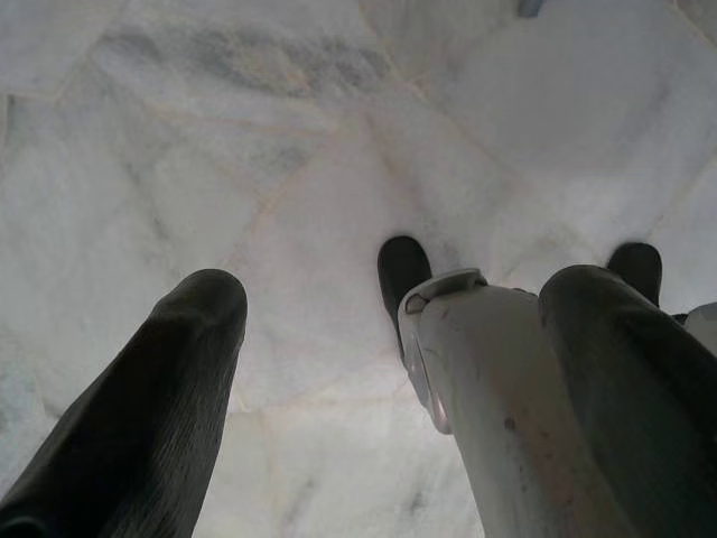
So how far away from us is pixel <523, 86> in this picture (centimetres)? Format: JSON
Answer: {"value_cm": 57.0}
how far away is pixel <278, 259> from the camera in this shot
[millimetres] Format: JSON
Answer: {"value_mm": 599}
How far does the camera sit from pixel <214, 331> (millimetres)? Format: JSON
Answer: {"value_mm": 79}
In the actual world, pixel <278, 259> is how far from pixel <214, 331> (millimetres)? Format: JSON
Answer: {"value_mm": 527}
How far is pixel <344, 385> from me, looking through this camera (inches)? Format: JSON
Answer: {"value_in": 24.2}
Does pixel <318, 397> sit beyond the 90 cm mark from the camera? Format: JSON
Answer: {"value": false}
